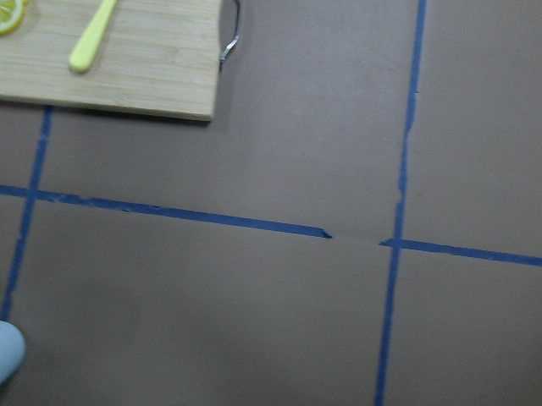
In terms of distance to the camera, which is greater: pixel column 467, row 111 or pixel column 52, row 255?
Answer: Pixel column 467, row 111 is further away.
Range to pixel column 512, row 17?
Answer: About 0.482 m.
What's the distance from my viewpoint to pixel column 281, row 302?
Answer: 0.416 m from the camera.
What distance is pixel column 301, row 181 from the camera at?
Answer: It's roughly 0.434 m from the lens.
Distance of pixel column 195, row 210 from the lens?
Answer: It's about 0.420 m away.
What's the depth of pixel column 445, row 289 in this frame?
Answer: Looks like 0.434 m.
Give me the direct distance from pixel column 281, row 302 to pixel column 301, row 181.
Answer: Somewhere around 0.133 m.
